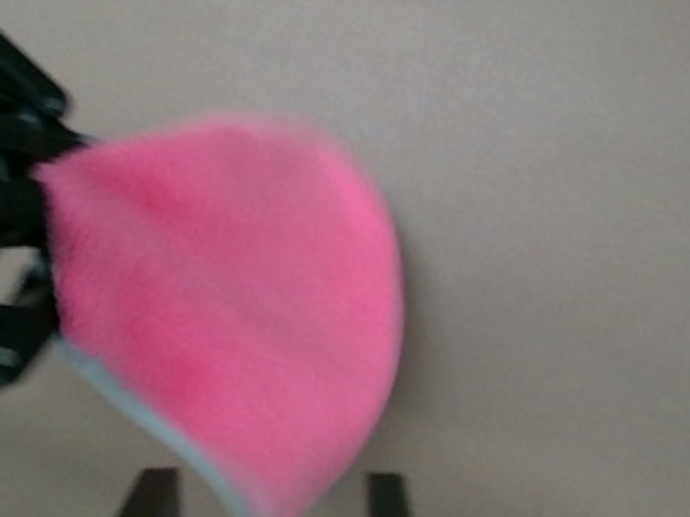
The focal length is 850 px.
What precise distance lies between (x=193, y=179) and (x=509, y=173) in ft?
0.739

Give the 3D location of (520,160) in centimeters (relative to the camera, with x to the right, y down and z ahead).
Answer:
(10.0, -5.7, 48.2)

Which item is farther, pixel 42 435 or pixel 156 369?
pixel 42 435

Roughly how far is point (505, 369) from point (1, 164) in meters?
0.329

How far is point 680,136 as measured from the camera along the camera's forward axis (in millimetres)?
468

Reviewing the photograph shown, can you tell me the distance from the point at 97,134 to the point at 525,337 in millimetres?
288

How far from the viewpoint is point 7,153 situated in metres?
0.228

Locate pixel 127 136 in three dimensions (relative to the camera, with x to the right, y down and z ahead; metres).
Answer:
(-0.136, -0.077, 0.521)

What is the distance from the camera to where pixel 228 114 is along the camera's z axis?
0.510m

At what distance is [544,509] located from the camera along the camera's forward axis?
0.480m

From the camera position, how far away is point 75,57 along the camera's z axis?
0.527m

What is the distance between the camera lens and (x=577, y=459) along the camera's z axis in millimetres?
477

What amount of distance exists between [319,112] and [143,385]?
0.892 ft

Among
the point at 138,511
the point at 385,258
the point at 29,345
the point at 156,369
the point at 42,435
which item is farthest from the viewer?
the point at 42,435

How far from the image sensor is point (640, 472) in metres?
0.471

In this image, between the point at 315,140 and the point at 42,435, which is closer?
the point at 315,140

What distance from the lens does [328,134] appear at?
500mm
